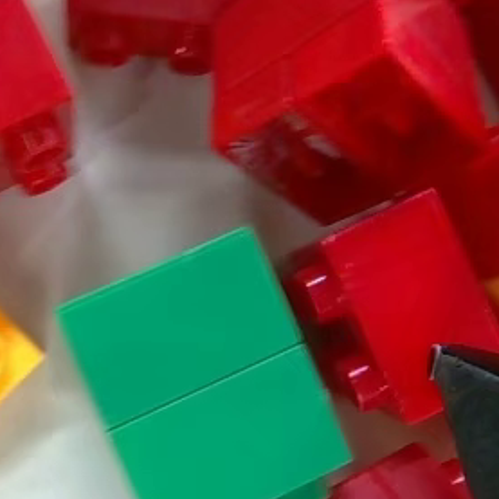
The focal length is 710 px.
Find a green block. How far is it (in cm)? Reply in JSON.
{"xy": [206, 314], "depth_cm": 10.3}
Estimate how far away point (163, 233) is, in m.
0.129
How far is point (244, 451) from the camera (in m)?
0.101
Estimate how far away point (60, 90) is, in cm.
10.1
